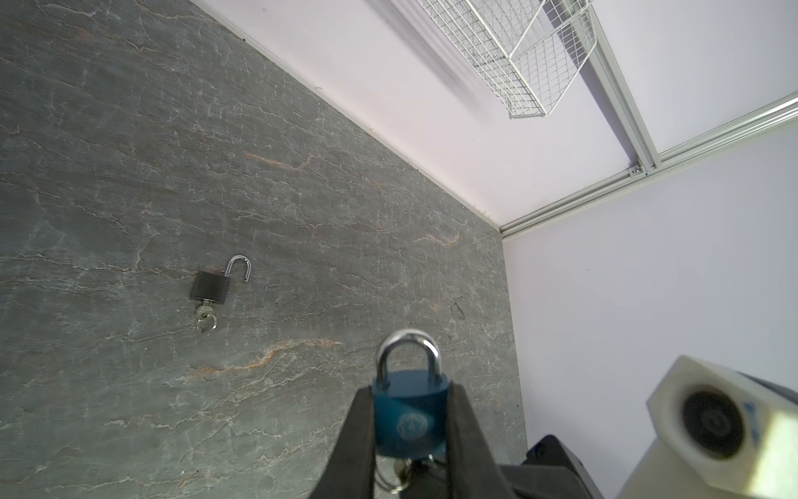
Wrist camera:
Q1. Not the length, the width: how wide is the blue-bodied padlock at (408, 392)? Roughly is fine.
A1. 2 cm.

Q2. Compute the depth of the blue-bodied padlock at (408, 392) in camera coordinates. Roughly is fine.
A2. 9 cm.

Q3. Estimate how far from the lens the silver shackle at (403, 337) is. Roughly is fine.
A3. 9 cm.

